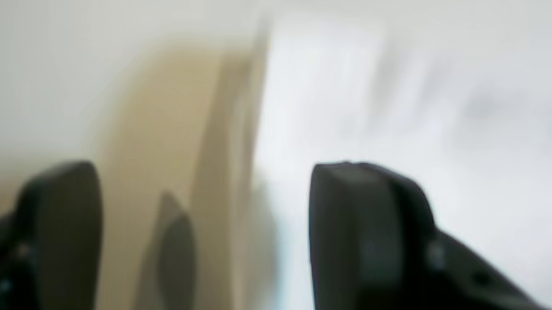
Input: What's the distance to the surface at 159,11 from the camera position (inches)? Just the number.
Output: 6.3
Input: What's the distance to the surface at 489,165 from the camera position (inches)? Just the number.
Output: 6.6
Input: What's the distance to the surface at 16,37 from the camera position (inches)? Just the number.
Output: 6.2
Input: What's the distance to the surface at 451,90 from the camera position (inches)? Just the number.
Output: 6.5
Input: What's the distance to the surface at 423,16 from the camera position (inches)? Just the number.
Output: 6.4
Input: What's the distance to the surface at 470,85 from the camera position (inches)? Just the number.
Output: 6.5
